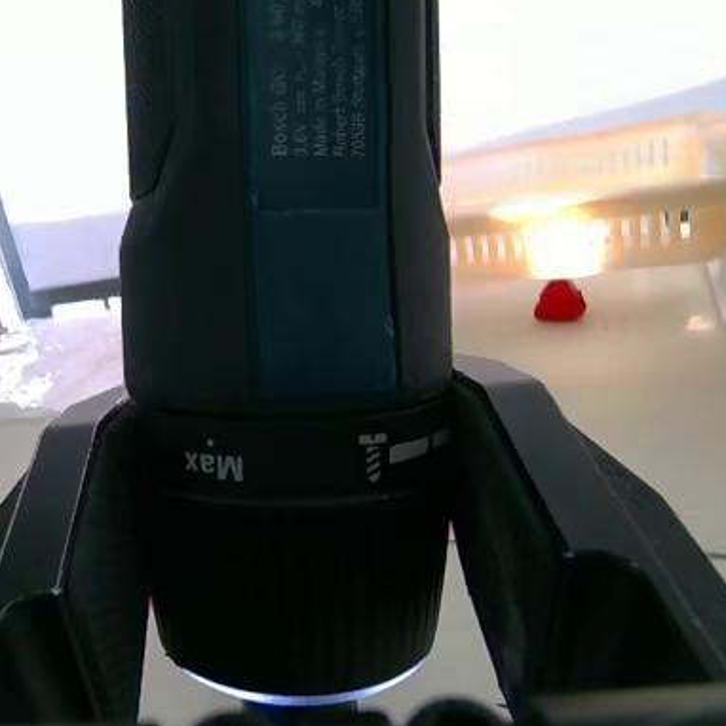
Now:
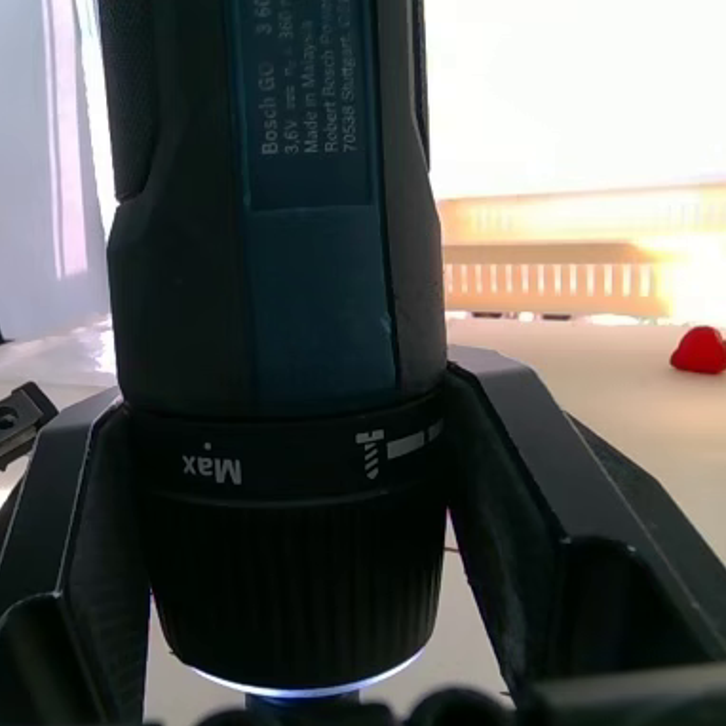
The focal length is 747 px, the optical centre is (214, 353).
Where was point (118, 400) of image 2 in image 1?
on the gripper
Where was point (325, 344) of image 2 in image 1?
moved
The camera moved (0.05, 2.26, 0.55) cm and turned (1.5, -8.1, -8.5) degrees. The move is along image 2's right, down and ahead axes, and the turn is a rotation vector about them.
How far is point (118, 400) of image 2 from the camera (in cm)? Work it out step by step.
In image 1: it moves with the camera, so can't triangulate
Depth ~ 8.7 cm
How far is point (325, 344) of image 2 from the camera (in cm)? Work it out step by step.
In image 1: it moved, so can't triangulate
Depth ~ 7.2 cm
